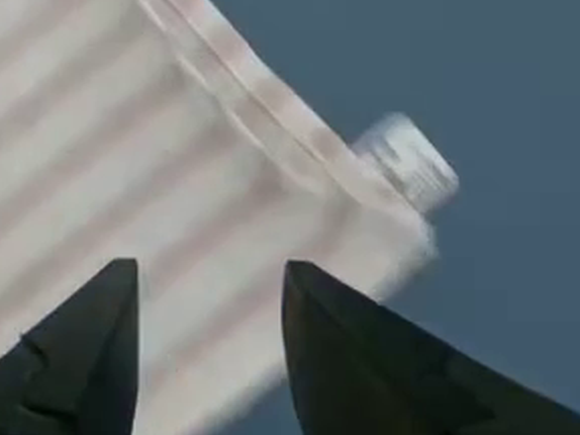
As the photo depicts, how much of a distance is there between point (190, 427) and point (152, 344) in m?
0.037

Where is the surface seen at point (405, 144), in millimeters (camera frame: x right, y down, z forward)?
(49, -32, 301)

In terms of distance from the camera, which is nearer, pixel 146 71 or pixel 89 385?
pixel 89 385

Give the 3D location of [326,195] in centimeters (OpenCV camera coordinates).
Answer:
(1.4, -1.0, 29.4)

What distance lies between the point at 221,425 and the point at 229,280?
2.36 inches

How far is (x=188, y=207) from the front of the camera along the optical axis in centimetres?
28.8

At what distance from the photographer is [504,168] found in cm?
30.3

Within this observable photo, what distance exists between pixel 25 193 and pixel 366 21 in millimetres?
175

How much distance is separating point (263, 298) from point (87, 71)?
0.428ft

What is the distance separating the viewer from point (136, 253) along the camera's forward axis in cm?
28.3

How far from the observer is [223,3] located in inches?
11.90

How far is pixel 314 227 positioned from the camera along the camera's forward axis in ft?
0.957

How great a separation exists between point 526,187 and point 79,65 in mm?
204

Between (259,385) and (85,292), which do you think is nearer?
(85,292)

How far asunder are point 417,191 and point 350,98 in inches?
1.96

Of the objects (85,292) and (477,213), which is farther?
(477,213)

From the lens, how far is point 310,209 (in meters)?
0.293

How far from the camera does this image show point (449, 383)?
0.072 meters

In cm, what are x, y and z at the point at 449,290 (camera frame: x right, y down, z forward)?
(6.4, 3.0, 29.5)

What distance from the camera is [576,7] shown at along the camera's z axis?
315 mm

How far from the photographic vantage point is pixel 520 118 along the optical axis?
0.306 metres
